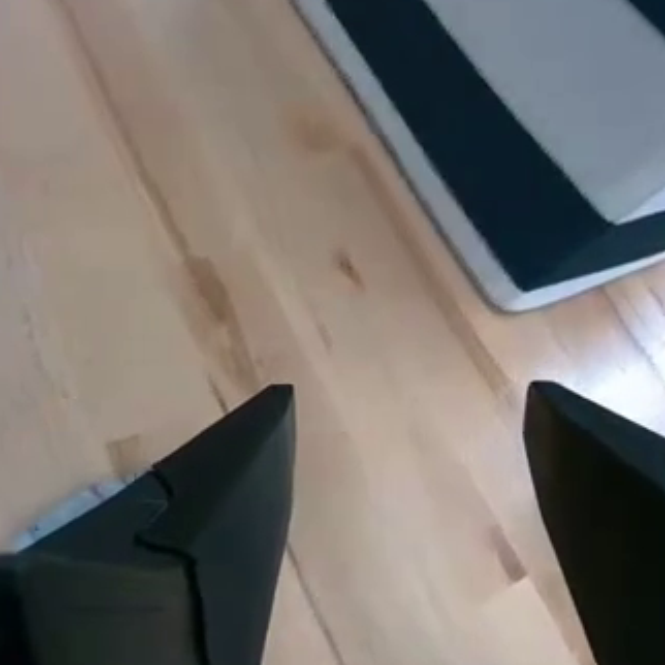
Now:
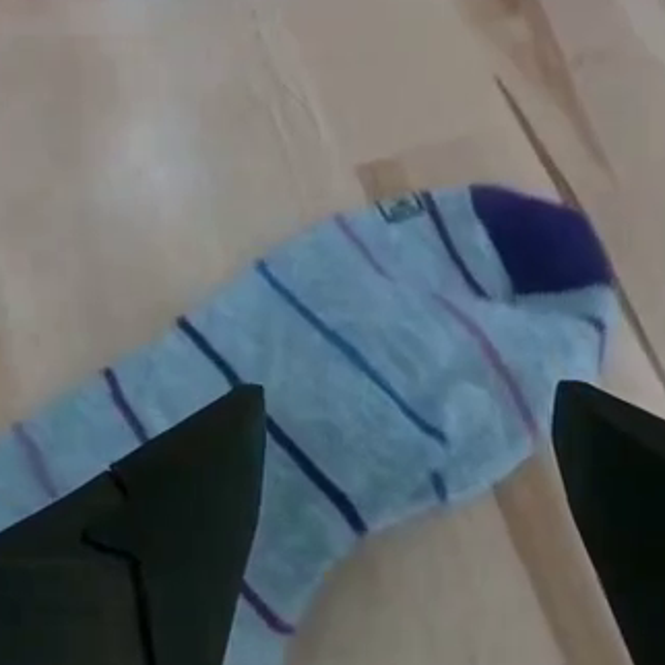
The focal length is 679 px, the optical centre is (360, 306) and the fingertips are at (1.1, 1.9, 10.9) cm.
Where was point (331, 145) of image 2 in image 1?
[87, 428]
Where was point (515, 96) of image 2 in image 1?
[218, 385]
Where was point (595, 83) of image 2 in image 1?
[271, 376]
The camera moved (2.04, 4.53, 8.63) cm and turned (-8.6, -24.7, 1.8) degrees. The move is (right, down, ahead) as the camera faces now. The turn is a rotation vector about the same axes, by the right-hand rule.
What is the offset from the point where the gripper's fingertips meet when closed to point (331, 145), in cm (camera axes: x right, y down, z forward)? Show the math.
In image 1: (87, 428)
Lens distortion: small
Without the rotation = (87, 428) rotated by (8.6, 24.7, -1.8) degrees = (397, 322)
Disparity in y = 322 − 145 = 177 px
Pixels from centre = 322 − 306 = 16 px
Depth = (focal length × move down − pixels from centre × move ahead) / disparity = (679 × 4.53 − 16 × 8.63) / 177 = (3075.87 − 138.08) / 177 = 2937.79 / 177 = 16.6 cm
Right of the camera = (x − centre x) × depth / focal length = (331 − 360) × 16.6 / 679 = -0.7 cm
Down from the camera = (y − centre y) × depth / focal length = (145 − 306) × 16.6 / 679 = -3.9 cm
From the fingertips = (right, down, depth) − fingertips = (-0.7, -3.9, 16.6) − (1.1, 1.9, 10.9) = (-1.8, -5.8, 5.7) cm
Between the fingers? no
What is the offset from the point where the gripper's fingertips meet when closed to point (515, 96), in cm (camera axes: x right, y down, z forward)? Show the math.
In image 1: (218, 385)
Lens distortion: small
Without the rotation = (218, 385) rotated by (8.6, 24.7, -1.8) degrees = (517, 281)
Disparity in y = 281 − 96 = 185 px
Pixels from centre = 281 − 306 = -25 px
Depth = (focal length × move down − pixels from centre × move ahead) / disparity = (679 × 4.53 − (-25) × 8.63) / 185 = (3075.87 − (-215.75)) / 185 = 3291.62 / 185 = 17.8 cm
Right of the camera = (x − centre x) × depth / focal length = (515 − 360) × 17.8 / 679 = 4.1 cm
Down from the camera = (y − centre y) × depth / focal length = (96 − 306) × 17.8 / 679 = -5.5 cm
From the fingertips = (right, down, depth) − fingertips = (4.1, -5.5, 17.8) − (1.1, 1.9, 10.9) = (3.0, -7.4, 6.9) cm
Between the fingers? no
